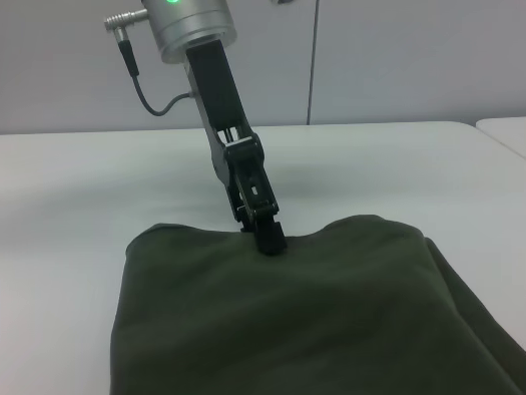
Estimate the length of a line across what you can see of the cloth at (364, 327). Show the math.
True size ≈ 23.8 cm
Edge pixels: (114, 327), (500, 327)
Size in pixels = 500 - 114 = 386 px
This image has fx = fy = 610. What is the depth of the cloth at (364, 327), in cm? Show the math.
Distance = focal length × true size / size in pixels = 610 × 23.8 / 386 = 37.6 cm
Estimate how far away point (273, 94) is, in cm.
75.3
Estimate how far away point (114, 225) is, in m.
0.517
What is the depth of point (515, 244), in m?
0.497
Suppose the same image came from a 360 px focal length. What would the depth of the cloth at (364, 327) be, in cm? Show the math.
Distance = focal length × true size / size in pixels = 360 × 23.8 / 386 = 22.2 cm
